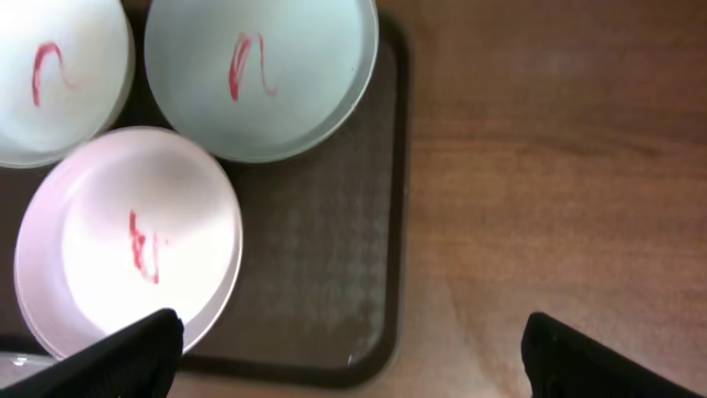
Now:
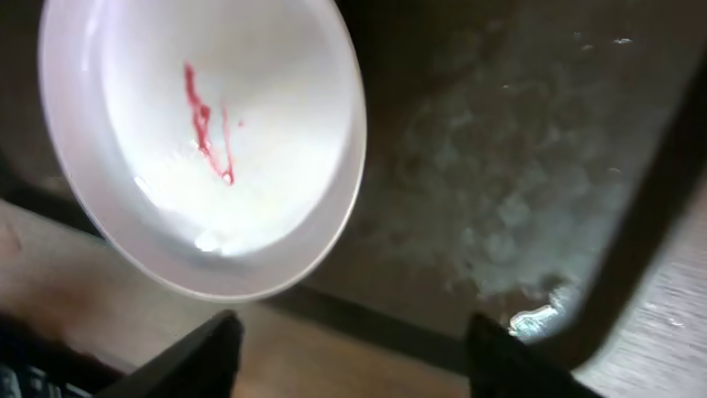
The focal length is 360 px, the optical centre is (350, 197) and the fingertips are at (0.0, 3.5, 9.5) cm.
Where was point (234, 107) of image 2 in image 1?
[163, 233]
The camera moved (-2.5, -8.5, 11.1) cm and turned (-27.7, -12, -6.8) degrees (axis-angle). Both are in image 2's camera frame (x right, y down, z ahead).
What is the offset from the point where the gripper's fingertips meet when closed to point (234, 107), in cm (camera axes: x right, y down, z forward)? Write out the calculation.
Match in image 1: (163, 233)
Lens distortion: small
With the camera's turn undone = (163, 233) rotated by (27.7, 12, 6.8) degrees = (248, 37)
Parallax in y = 37 - 107 = -70 px
Pixels from centre = 37 - 197 = -160 px
Depth = (focal length * move down - pixels from centre * move ahead) / parallax = (360 * (-8.5) - (-160) * 11.1) / (-70) = (-3060 - (-1776)) / (-70) = -1284 / (-70) = 18.3 cm
Right of the camera = (x - centre x) * depth / focal length = (234 - 350) * 18.3 / 360 = -5.9 cm
Down from the camera = (y - centre y) * depth / focal length = (107 - 197) * 18.3 / 360 = -4.6 cm
Offset = (right, down, depth) - fingertips = (-5.9, -4.6, 18.3) - (0.0, 3.5, 9.5) = (-5.9, -8.1, 8.8) cm
Between the fingers? no
